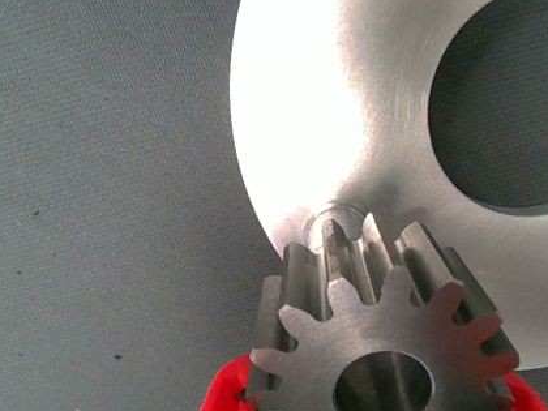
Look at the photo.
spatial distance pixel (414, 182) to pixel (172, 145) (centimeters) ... 5.8
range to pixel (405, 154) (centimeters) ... 11.6
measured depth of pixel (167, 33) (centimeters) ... 11.8
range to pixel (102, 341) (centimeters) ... 14.2
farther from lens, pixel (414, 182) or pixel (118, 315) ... pixel (118, 315)
